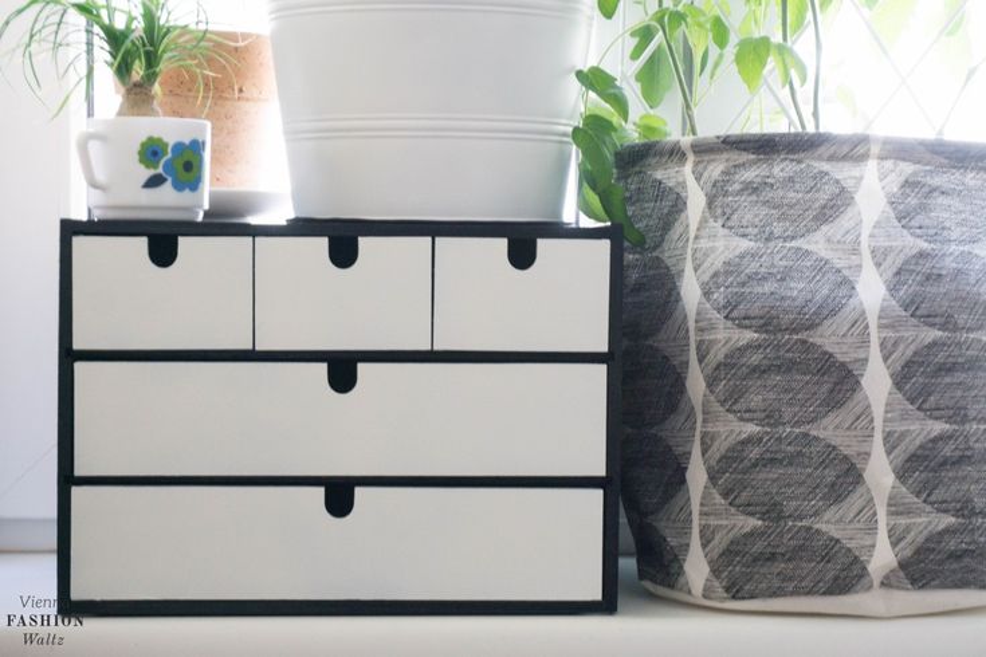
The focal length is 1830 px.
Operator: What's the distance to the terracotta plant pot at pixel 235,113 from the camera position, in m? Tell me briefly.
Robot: Depth: 1.46 m.
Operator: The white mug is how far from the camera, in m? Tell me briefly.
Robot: 1.34 m from the camera.
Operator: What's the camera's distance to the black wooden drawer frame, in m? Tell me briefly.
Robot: 1.34 m, roughly.
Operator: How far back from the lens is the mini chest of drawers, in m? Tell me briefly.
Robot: Close to 1.34 m.
